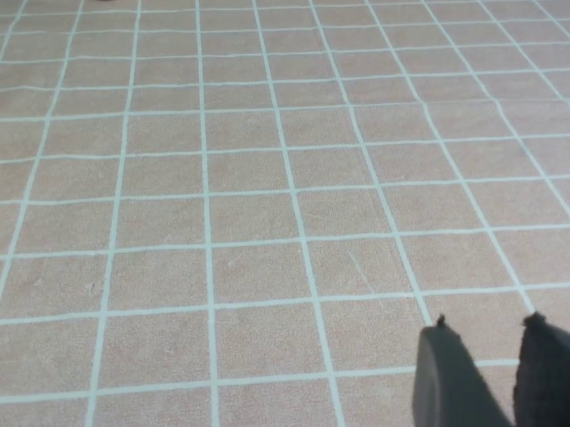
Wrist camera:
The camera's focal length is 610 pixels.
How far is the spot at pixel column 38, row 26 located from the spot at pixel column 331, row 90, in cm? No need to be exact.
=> 24 cm
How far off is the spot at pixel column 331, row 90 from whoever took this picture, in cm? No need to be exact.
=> 42 cm
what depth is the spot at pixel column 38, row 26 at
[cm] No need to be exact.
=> 47 cm
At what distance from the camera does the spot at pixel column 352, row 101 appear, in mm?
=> 412 mm
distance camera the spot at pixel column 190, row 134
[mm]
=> 375 mm
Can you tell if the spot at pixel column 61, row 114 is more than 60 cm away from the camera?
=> no
